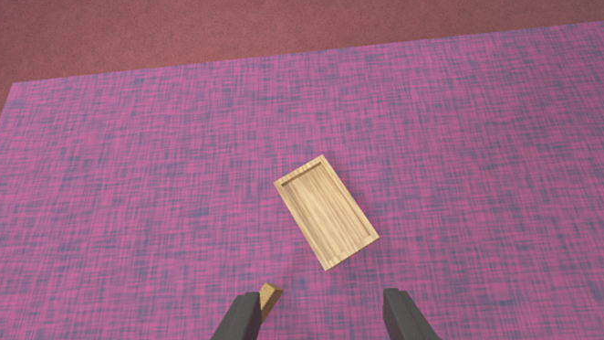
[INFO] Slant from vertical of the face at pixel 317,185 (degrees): 90 deg
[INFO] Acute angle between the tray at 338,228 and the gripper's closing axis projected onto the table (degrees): 61 deg
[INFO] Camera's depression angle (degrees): 65 deg
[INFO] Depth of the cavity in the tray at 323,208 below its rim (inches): 0.3 inches
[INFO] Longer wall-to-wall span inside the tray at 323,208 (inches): 3.7 inches
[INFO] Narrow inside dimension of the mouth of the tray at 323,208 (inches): 1.9 inches
